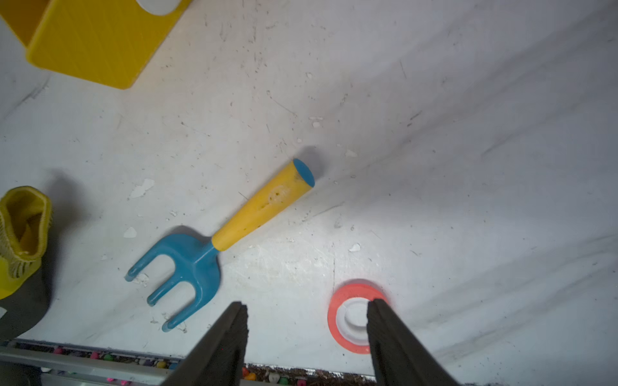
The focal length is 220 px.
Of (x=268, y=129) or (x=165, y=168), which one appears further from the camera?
(x=165, y=168)

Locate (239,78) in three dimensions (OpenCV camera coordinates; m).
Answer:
(-0.056, -0.088, 0.185)

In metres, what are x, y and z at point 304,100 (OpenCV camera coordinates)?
(-0.001, -0.067, 0.177)

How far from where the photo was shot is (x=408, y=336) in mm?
71

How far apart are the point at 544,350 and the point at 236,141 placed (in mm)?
288

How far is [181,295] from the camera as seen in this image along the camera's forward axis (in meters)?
0.219

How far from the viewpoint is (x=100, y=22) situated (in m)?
0.153

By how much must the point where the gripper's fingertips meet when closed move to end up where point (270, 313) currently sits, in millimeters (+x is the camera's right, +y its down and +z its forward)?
(-33, 58, 107)

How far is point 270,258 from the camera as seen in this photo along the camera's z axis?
197mm

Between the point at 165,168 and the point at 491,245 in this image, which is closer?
the point at 491,245

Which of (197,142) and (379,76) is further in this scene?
(197,142)

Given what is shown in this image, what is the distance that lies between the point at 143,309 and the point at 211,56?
24.8 centimetres

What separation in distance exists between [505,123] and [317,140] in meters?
0.134

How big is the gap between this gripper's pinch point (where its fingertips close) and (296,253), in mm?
97

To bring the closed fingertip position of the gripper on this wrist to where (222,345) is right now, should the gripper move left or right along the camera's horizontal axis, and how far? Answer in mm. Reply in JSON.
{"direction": "left", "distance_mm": 27}

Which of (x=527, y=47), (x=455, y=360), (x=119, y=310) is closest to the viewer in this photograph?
(x=527, y=47)

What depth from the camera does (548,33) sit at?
144 millimetres

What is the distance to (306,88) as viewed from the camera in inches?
6.92

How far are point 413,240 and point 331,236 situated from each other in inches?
2.56

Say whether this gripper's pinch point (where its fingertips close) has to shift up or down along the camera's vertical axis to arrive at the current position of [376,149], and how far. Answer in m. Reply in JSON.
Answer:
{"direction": "up", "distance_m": 0.079}

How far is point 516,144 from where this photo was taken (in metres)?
0.153

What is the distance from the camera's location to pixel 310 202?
0.185m

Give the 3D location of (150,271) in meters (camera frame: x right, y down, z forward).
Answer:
(-0.159, 0.080, 0.223)

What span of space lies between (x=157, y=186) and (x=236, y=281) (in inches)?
4.55

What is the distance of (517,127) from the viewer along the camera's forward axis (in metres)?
0.152

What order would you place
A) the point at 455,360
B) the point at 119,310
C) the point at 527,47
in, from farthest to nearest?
the point at 119,310 → the point at 455,360 → the point at 527,47

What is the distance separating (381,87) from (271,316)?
0.207 m
